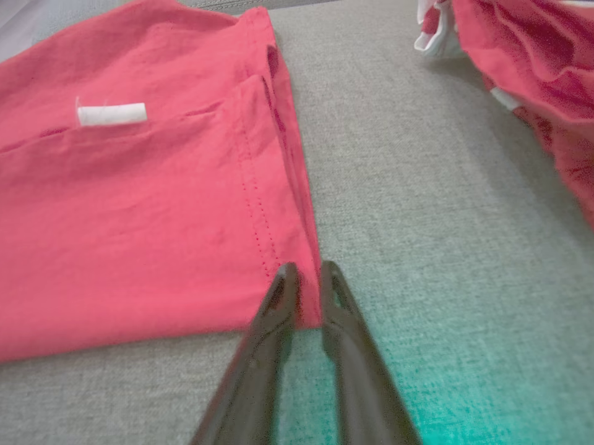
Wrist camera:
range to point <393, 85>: 16.6 centimeters
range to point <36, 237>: 11.5 centimeters
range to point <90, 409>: 8.6 centimeters
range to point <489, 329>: 9.0 centimeters
